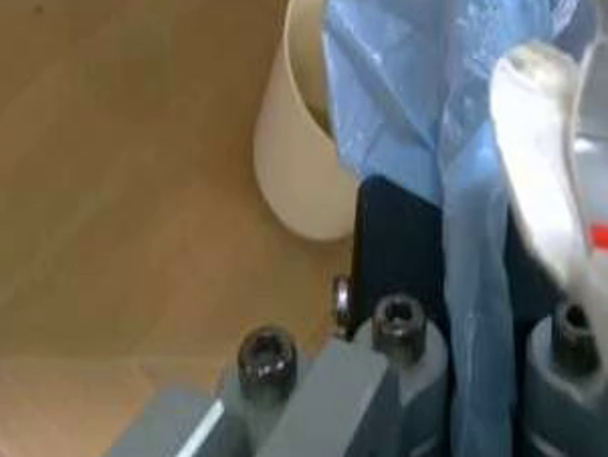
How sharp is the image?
The image is somewhat blurry and low in detail.
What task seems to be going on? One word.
Grasping
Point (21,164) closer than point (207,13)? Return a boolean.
true
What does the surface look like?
It is a plain brown, tan-toned surface.
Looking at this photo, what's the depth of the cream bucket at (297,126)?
about 74.8 cm
